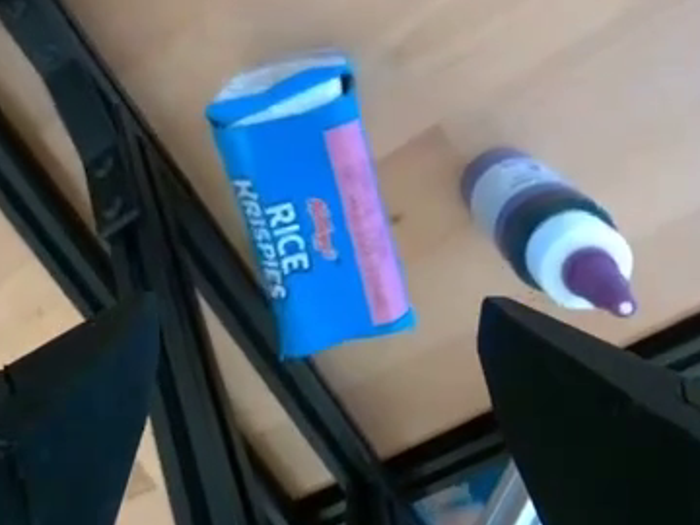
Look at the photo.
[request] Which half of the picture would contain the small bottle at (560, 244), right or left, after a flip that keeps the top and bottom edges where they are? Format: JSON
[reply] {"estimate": "left"}
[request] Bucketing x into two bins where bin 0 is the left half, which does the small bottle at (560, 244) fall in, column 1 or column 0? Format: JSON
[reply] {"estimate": "column 1"}
